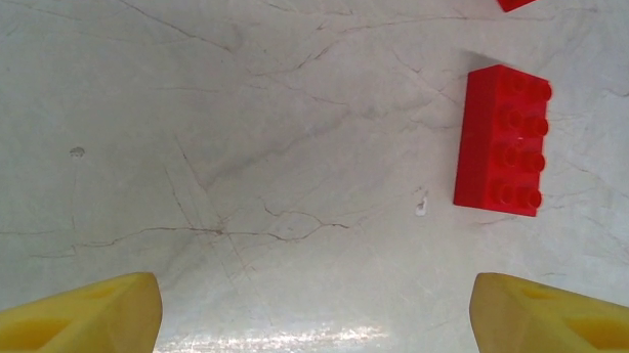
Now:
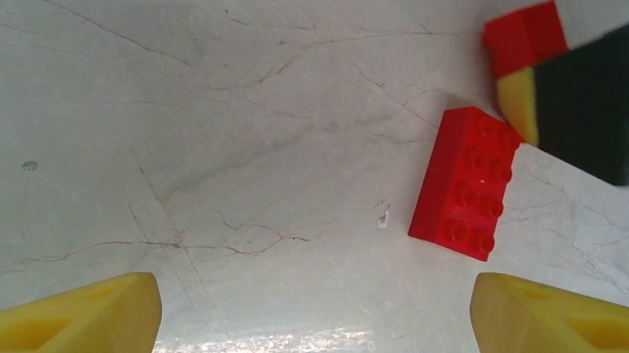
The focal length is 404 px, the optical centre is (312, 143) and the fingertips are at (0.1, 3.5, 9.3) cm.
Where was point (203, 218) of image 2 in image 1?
[245, 205]
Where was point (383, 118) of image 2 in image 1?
[420, 103]
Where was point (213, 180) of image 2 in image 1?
[255, 167]
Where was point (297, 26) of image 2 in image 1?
[334, 11]
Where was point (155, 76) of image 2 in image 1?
[196, 62]
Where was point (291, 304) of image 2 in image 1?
[332, 291]
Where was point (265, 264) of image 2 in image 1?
[307, 251]
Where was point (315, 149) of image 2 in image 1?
[353, 136]
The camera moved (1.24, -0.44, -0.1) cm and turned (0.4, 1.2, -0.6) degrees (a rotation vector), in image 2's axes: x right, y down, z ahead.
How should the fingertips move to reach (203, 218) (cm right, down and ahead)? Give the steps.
In image 1: (245, 205)
Lens distortion: small
Without the rotation = (245, 205) rotated by (-0.4, -1.2, 0.6) degrees = (236, 207)
Disparity in x = 236 - 203 = 33 px
Pixels from centre = 236 - 312 = -76 px
Depth = (focal length * move right - pixels from centre * move ahead) / disparity = (404 * 1.24 - (-76) * (-0.1)) / 33 = (500.96 - 7.6) / 33 = 493.36 / 33 = 15.0 cm
Right of the camera = (x - centre x) * depth / focal length = (203 - 312) * 15.0 / 404 = -4.0 cm
Down from the camera = (y - centre y) * depth / focal length = (218 - 143) * 15.0 / 404 = 2.8 cm
Offset = (right, down, depth) - fingertips = (-4.0, 2.8, 15.0) - (0.1, 3.5, 9.3) = (-4.1, -0.7, 5.7) cm
Between the fingers? no
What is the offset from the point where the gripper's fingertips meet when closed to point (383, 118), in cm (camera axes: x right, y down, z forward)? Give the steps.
In image 1: (420, 103)
Lens distortion: small
Without the rotation = (420, 103) rotated by (-0.4, -1.2, 0.6) degrees = (411, 107)
Disparity in x = 411 - 383 = 28 px
Pixels from centre = 411 - 312 = 99 px
Depth = (focal length * move right - pixels from centre * move ahead) / disparity = (404 * 1.24 - 99 * (-0.1)) / 28 = (500.96 - (-9.9)) / 28 = 510.86 / 28 = 18.2 cm
Right of the camera = (x - centre x) * depth / focal length = (383 - 312) * 18.2 / 404 = 3.2 cm
Down from the camera = (y - centre y) * depth / focal length = (118 - 143) * 18.2 / 404 = -1.1 cm
Offset = (right, down, depth) - fingertips = (3.2, -1.1, 18.2) - (0.1, 3.5, 9.3) = (3.1, -4.6, 8.9) cm
Between the fingers? no
